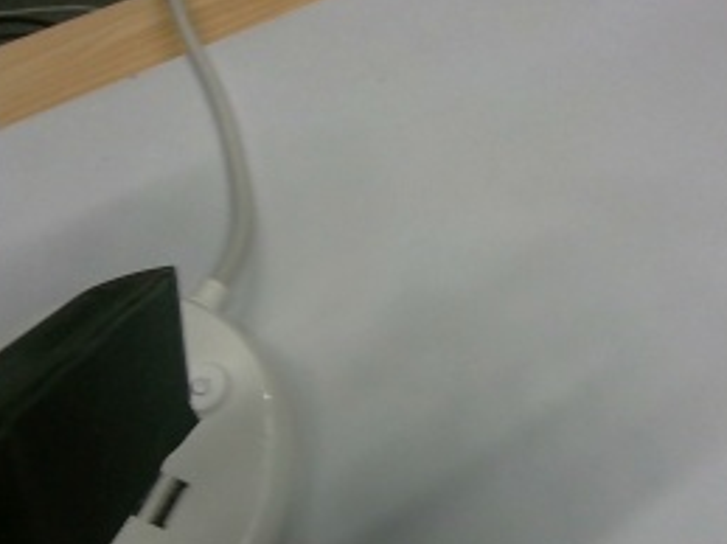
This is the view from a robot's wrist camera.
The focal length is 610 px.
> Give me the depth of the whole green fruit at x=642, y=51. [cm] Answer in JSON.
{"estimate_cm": null}
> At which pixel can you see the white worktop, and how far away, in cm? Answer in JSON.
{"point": [613, 186], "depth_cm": 25.0}
